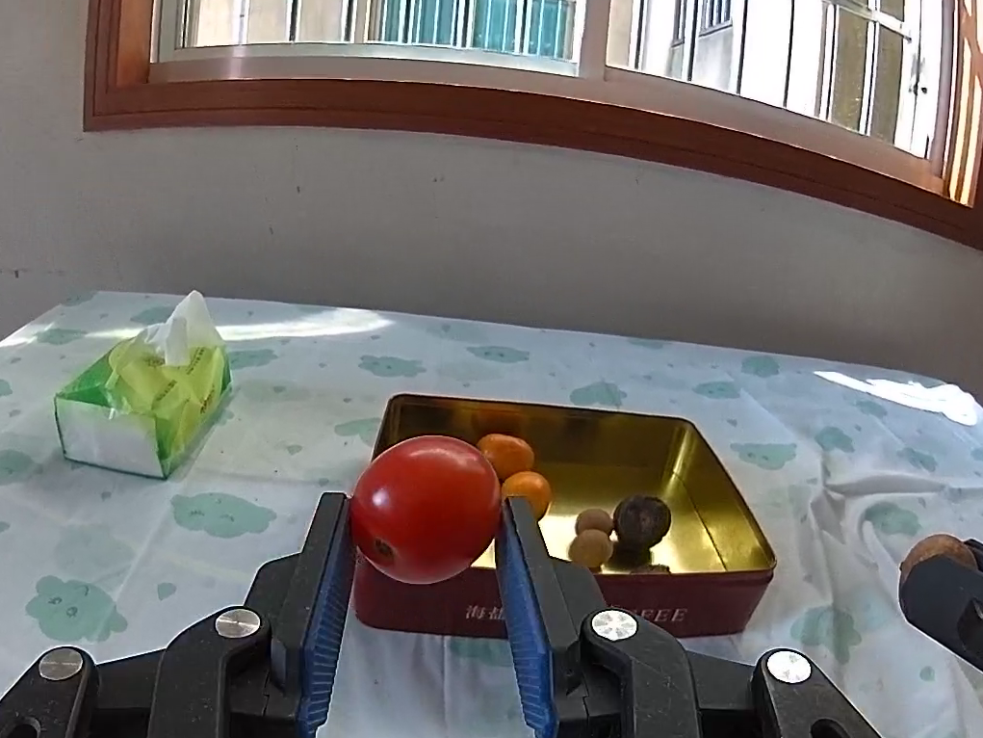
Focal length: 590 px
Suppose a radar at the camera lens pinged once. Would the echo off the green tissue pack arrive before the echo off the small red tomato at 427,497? No
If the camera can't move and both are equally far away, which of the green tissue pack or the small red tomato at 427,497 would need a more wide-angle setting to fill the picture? The green tissue pack
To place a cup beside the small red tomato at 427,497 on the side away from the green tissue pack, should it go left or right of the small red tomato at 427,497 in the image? Right
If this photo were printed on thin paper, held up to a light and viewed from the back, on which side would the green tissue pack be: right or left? Right
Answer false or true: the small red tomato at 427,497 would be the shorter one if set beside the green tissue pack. True
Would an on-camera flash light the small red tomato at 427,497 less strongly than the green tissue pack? No
